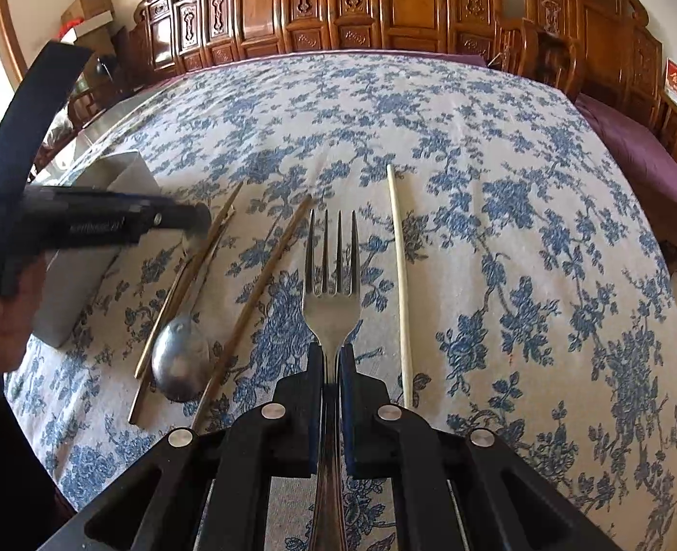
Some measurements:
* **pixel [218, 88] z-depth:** 0.489 m.
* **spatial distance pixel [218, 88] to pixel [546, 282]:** 0.635 m.
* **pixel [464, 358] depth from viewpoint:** 0.146 m.
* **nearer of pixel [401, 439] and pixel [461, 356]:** Pixel [401, 439].
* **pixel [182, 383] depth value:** 0.147 m.
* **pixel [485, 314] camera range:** 0.160 m.
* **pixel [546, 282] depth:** 0.166 m.
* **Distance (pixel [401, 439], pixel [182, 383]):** 0.134 m.
